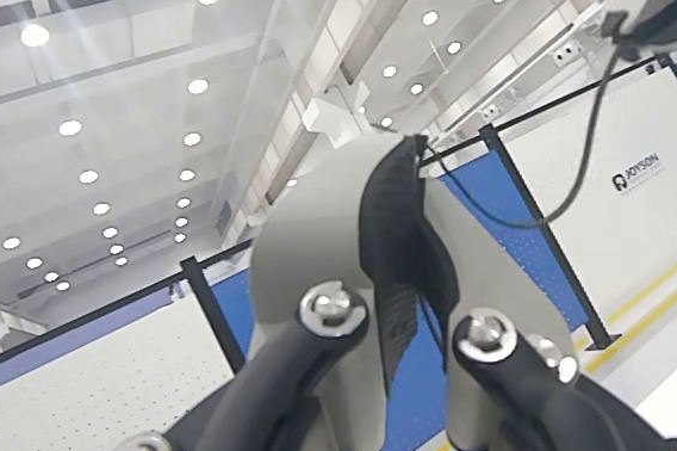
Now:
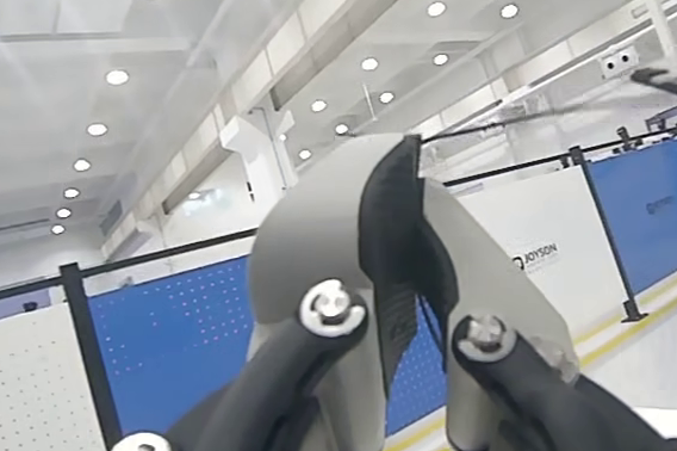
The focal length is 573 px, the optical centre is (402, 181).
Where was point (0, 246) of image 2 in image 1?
[135, 262]
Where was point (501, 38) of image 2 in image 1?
out of view
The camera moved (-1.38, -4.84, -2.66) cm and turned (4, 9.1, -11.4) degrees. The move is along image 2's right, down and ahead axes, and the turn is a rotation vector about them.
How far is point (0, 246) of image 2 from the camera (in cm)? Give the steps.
Same point in image 1: (135, 262)
Lens distortion: too large to triangulate
Estimated depth ≈ 706.7 cm
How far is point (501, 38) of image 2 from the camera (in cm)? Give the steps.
Same point in image 1: out of view, so can't triangulate
Estimated depth ≈ 692.2 cm
